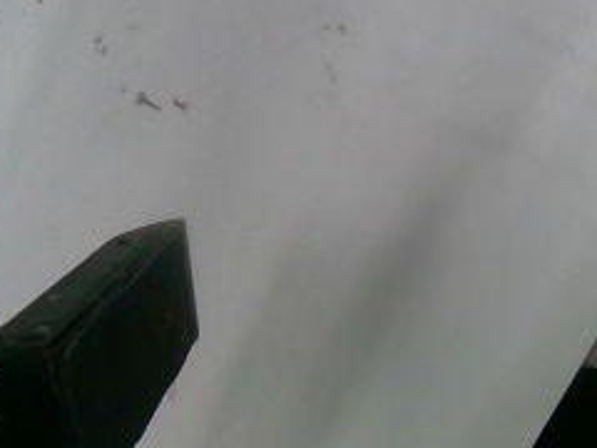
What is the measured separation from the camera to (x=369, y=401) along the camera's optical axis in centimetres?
19.8

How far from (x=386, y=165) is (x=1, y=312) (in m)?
0.140

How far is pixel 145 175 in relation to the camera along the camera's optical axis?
188 mm

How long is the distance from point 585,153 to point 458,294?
6.8cm

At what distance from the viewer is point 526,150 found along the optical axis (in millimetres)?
180

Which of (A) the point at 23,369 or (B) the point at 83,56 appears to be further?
(B) the point at 83,56

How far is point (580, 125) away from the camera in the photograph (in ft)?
0.582

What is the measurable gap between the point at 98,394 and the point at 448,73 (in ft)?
0.487

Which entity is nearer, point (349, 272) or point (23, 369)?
point (23, 369)

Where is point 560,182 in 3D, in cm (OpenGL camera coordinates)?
(9.3, 1.5, -18.1)

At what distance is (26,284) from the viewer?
0.195m

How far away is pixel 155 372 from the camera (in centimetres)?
8.8

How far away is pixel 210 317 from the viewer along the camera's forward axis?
0.196 metres

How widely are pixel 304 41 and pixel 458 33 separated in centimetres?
5.2

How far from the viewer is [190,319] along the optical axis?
102mm

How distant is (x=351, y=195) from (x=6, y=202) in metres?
0.114

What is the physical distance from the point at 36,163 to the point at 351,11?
11.5cm

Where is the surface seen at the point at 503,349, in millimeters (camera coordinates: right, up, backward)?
(76, -47, -193)

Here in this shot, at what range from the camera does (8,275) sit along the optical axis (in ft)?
0.639

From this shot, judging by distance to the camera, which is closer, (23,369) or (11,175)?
(23,369)

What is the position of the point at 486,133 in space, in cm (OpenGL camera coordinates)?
(6.5, 3.2, -18.0)
